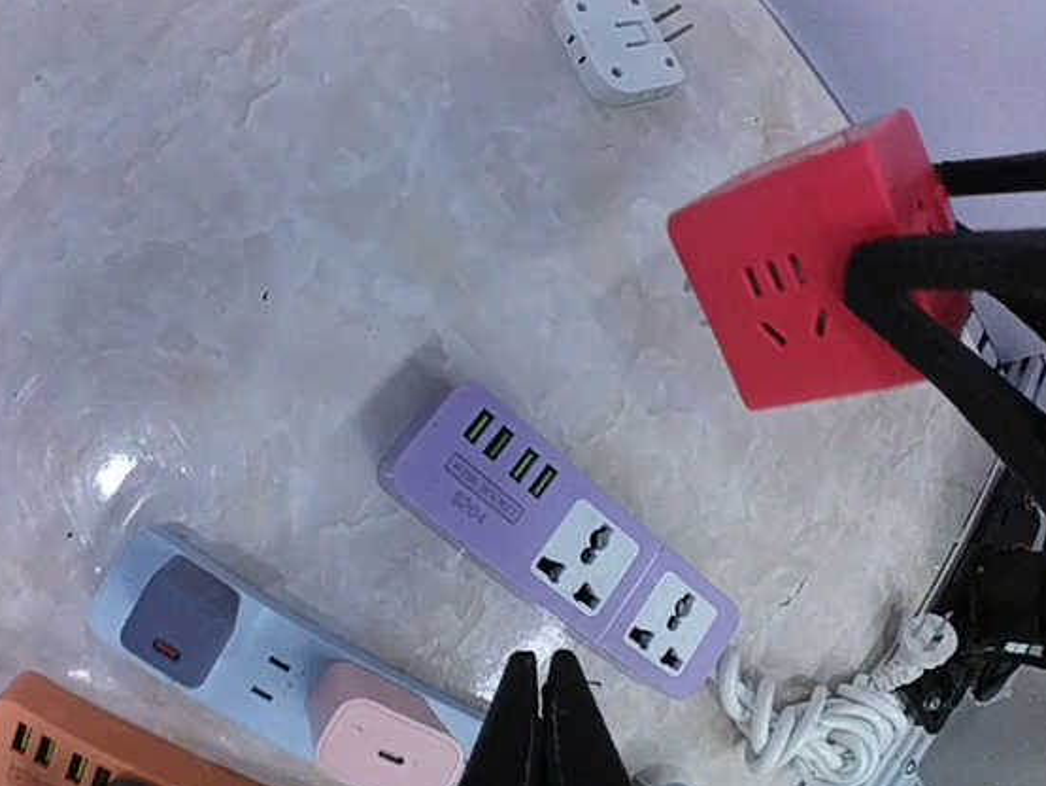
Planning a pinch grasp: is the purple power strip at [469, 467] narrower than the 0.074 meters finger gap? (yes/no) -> Yes.
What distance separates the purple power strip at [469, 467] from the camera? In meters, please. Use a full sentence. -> The z-distance from the camera to the purple power strip at [469, 467] is 0.230 meters.
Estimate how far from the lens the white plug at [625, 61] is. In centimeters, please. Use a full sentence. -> Relative to the camera, the white plug at [625, 61] sits at a depth of 30.9 centimeters.
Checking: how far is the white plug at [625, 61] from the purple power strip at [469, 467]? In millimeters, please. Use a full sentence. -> The distance of the white plug at [625, 61] from the purple power strip at [469, 467] is about 211 millimeters.
